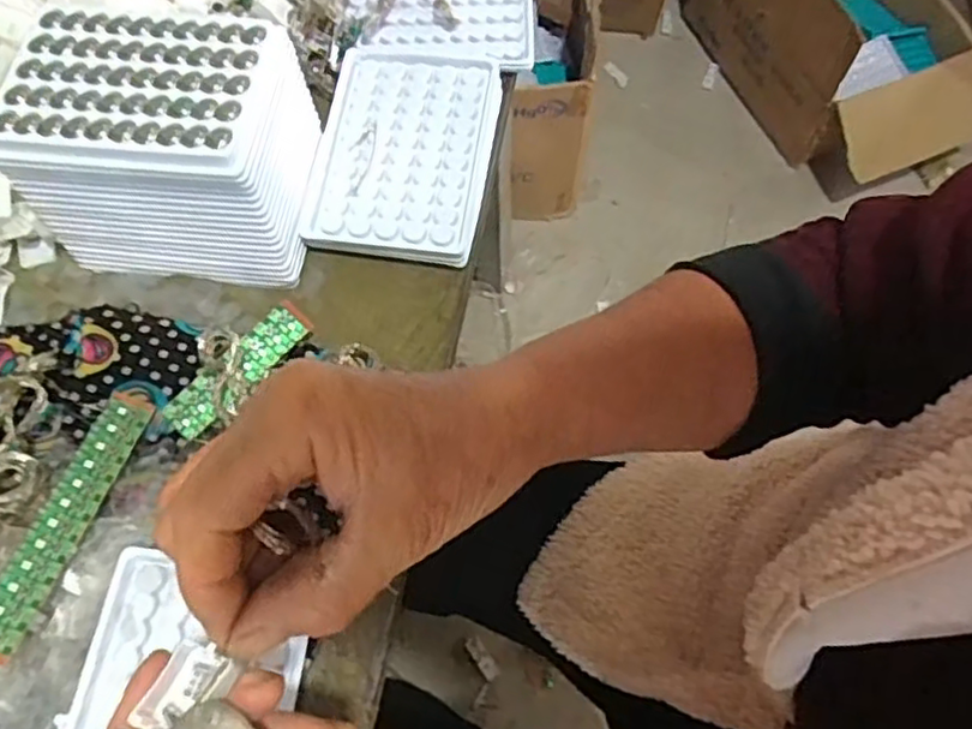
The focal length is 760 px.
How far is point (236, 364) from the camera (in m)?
0.391
